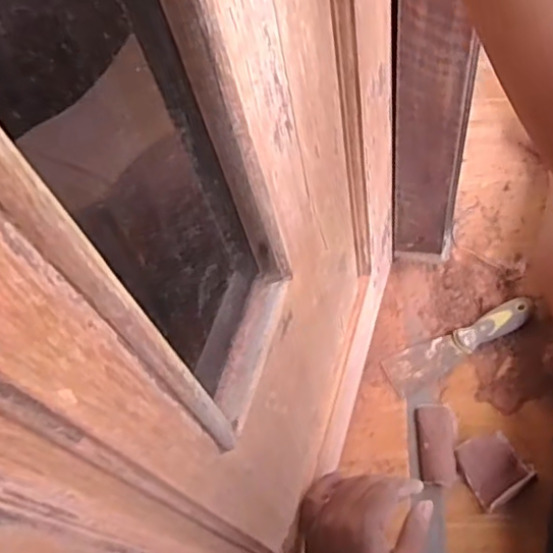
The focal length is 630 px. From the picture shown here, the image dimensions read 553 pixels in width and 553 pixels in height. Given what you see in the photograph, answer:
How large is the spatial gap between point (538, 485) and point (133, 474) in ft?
1.74

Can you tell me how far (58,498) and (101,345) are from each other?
4.3 cm

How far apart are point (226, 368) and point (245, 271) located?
50mm

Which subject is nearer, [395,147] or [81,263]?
[81,263]

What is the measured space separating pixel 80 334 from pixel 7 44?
0.07 m

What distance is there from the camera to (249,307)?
342 mm

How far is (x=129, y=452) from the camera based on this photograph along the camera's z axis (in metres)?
0.22

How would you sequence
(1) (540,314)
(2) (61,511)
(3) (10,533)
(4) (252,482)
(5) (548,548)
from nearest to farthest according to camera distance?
(3) (10,533), (2) (61,511), (4) (252,482), (5) (548,548), (1) (540,314)

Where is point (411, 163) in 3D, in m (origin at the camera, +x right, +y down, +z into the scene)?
(0.141, -0.116, 0.624)

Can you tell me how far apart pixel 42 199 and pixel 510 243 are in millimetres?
754

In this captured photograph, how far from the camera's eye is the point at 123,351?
0.661 ft

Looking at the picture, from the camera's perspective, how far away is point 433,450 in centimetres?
67.1

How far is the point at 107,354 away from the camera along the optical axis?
7.63 inches

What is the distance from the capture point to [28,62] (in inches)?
5.93

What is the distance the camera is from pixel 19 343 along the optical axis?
155mm

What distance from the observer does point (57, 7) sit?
6.14 inches

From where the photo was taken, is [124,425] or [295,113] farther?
[295,113]

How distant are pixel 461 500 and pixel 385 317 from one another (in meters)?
0.21

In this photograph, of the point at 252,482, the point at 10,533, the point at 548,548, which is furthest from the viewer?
the point at 548,548

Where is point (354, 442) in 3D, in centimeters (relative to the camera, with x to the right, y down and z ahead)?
(9.0, 17.8, 69.6)

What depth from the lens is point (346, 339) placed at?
23.55 inches

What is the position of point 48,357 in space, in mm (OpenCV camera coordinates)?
(-55, 19, 167)

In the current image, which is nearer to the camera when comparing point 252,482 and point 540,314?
point 252,482
